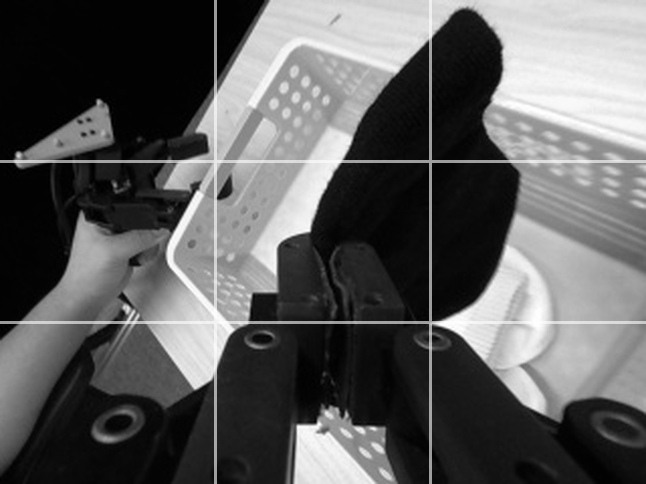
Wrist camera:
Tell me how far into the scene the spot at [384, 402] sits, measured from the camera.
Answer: About 0.082 meters.
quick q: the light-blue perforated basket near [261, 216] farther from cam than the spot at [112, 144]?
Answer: Yes.
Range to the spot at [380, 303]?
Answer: About 0.079 meters.
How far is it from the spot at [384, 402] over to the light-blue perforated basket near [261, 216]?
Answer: About 0.333 meters.
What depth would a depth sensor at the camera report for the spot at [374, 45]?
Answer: About 0.409 meters.
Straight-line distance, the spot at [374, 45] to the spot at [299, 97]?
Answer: About 0.098 meters.
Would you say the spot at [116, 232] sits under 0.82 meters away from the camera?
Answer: Yes.
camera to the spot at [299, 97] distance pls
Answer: About 0.369 meters.
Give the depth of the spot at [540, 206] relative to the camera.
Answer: About 0.299 meters.
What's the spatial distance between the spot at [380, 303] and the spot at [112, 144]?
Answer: About 0.338 meters.
